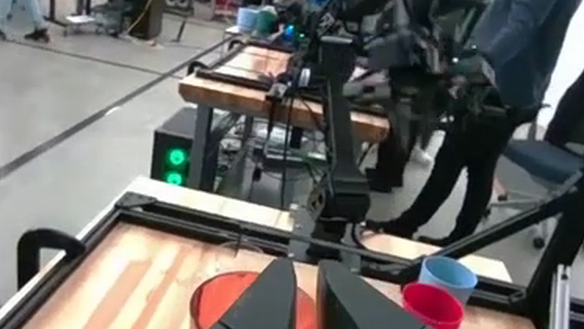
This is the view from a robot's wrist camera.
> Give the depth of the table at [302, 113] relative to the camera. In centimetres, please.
182
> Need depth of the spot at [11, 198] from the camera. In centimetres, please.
246
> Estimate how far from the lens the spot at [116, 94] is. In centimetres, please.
421
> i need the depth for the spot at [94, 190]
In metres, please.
2.70
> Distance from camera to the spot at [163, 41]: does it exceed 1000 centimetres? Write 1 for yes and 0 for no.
0
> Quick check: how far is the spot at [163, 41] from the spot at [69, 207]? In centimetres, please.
401
